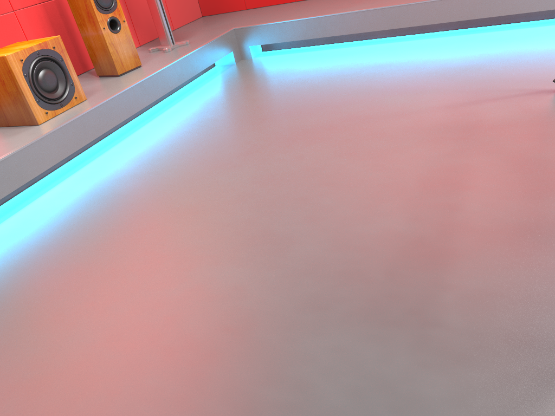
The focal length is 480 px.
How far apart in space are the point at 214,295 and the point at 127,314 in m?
0.27

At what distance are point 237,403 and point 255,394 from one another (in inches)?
1.8

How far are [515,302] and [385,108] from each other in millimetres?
1415

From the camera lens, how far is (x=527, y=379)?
97 cm

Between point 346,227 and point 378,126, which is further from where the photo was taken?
point 378,126

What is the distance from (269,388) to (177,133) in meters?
1.88

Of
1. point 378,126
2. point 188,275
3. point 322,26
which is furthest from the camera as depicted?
point 322,26

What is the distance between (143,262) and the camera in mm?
1629

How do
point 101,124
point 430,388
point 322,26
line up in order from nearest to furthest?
point 430,388 → point 101,124 → point 322,26

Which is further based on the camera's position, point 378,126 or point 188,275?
point 378,126

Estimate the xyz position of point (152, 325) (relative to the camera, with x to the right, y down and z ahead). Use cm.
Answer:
(-35, 33, 134)

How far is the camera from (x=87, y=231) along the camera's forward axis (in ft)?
6.25

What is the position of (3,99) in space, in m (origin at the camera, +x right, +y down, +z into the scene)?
(-1.41, -0.56, 2.47)

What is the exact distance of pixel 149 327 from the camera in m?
1.34

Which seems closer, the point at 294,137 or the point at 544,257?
the point at 544,257

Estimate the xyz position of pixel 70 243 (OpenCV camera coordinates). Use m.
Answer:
(-0.80, 0.14, 1.85)

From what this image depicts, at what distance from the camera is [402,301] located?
48.0 inches

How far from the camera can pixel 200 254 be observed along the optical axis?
1.60m

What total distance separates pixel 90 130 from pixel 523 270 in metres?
2.17

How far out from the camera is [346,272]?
1.37m

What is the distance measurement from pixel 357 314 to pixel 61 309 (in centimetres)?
92

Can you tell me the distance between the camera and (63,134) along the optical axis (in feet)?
7.87

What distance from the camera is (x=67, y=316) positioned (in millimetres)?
1460
